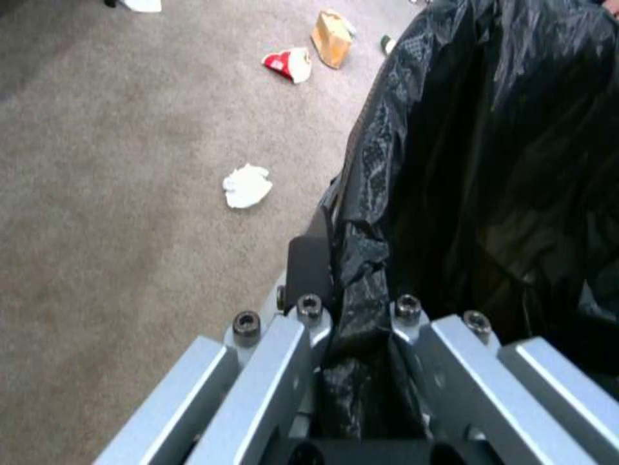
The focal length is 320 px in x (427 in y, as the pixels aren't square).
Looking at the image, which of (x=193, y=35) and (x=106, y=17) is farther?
(x=193, y=35)

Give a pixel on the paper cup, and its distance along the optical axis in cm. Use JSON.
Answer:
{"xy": [288, 62], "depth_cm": 93.0}

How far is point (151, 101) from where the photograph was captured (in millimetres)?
708

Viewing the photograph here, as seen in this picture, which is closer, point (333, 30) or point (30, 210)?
point (30, 210)

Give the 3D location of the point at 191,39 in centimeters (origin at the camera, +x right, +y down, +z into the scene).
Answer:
(-33.2, -40.3, 88.0)

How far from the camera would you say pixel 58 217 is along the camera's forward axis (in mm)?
507

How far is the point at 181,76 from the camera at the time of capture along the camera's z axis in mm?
787

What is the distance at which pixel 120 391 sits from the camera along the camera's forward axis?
16.70 inches

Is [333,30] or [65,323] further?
[333,30]

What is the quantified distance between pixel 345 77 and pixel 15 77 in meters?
0.88

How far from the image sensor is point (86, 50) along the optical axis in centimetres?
71.0

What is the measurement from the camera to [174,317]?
1.634 feet

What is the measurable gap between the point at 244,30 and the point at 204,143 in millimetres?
461

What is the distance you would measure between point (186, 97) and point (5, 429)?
573mm

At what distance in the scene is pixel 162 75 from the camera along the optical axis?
0.76 metres

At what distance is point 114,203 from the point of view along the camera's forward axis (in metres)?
0.56

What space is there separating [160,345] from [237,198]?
10.21 inches

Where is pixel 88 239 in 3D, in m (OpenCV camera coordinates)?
(-0.362, 0.011, 0.508)
